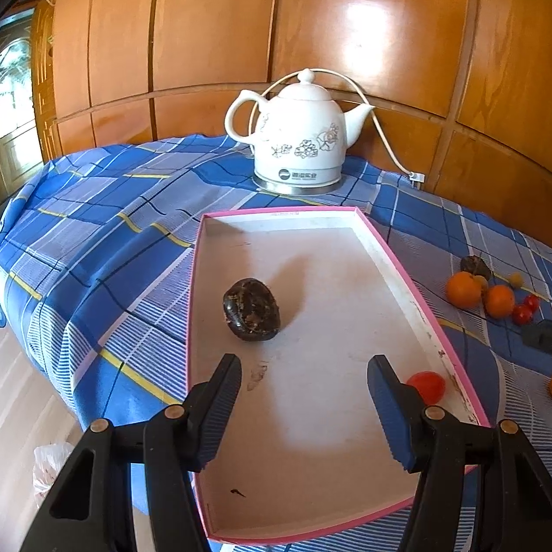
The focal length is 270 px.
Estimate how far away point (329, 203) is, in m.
0.374
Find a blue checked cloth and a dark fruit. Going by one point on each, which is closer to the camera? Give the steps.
Blue checked cloth: pixel (90, 253), depth ≈ 24.5 cm
Dark fruit: pixel (251, 308), depth ≈ 18.9 cm
Comparison: 18.9 < 24.5
Closer: dark fruit
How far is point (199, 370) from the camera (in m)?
0.176
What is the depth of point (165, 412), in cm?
7.1
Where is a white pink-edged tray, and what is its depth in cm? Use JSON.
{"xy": [304, 466], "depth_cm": 14.2}
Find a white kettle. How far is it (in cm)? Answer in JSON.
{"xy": [301, 138], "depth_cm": 33.5}
